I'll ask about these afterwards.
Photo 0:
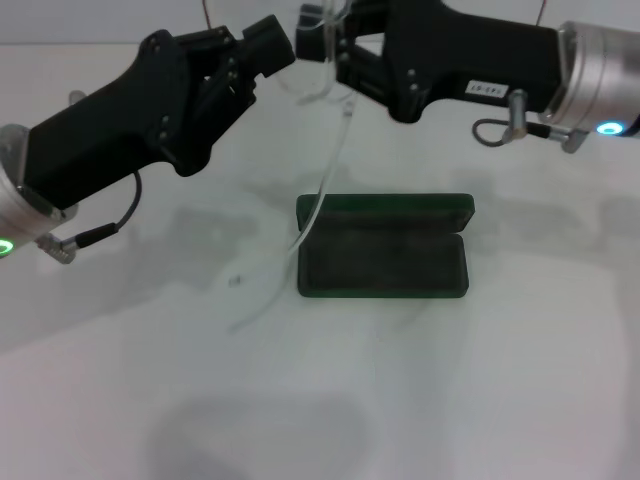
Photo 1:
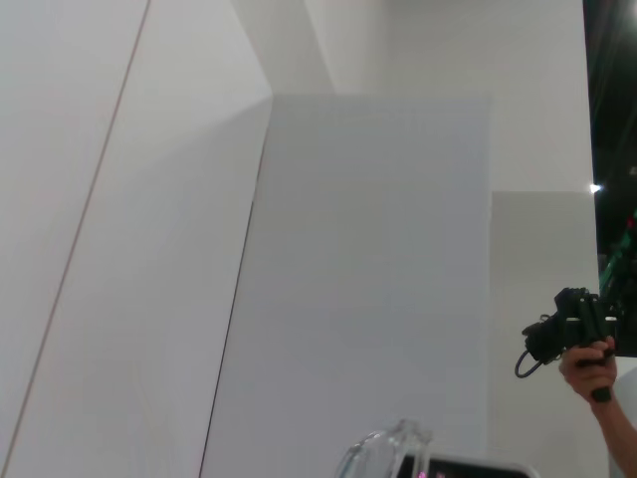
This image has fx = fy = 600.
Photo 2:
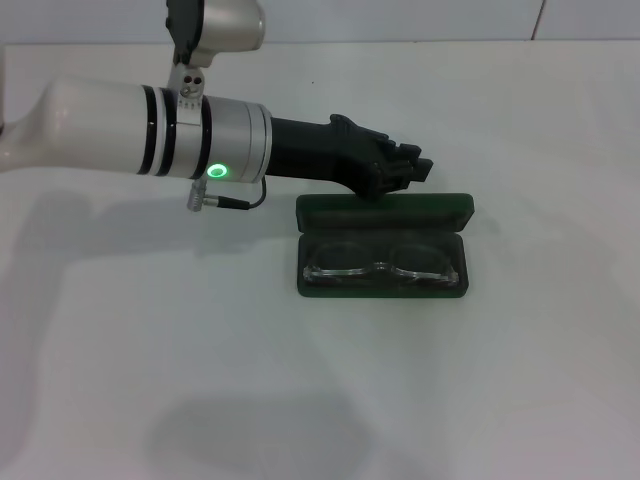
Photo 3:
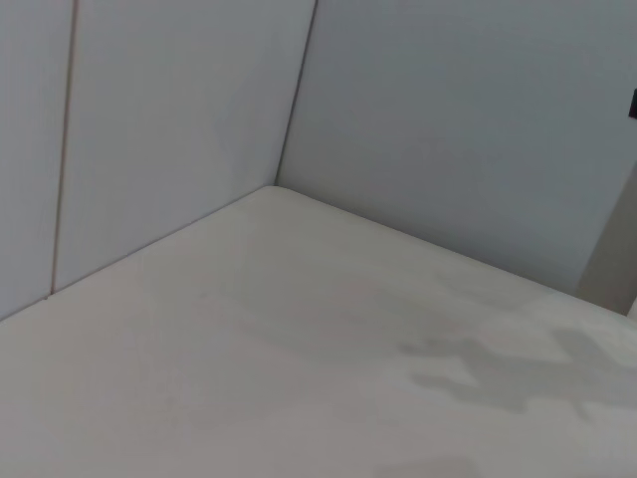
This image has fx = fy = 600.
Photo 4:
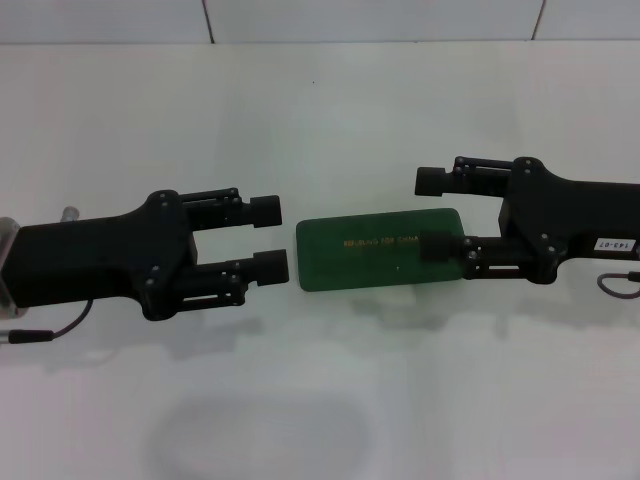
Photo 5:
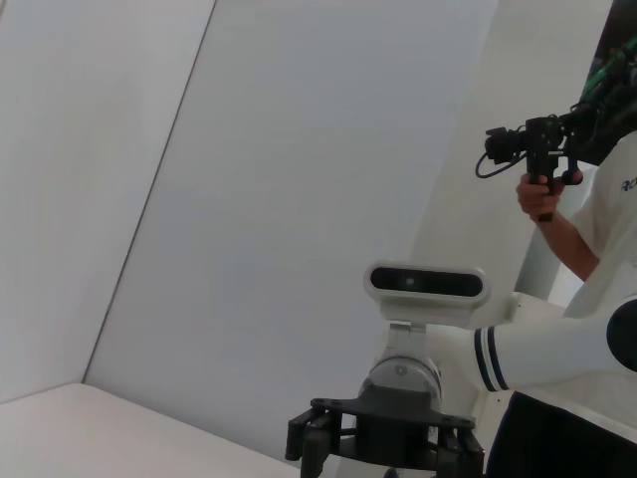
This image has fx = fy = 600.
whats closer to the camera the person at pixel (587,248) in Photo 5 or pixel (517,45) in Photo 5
the person at pixel (587,248) in Photo 5
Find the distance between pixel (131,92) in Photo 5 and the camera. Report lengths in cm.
I'd say 75.5 cm.
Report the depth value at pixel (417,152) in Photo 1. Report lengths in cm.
Close to 100.2 cm.
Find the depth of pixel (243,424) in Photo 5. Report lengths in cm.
I'd estimate 85.6 cm.
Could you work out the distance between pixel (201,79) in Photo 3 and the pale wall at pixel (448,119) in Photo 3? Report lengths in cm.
Roughly 29.9 cm.
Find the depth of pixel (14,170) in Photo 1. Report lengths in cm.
Around 50.6 cm.
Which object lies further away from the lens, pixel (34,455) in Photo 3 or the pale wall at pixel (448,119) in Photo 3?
The pale wall at pixel (448,119) in Photo 3.
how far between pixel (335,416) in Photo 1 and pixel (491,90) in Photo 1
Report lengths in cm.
Looks like 183.2 cm.
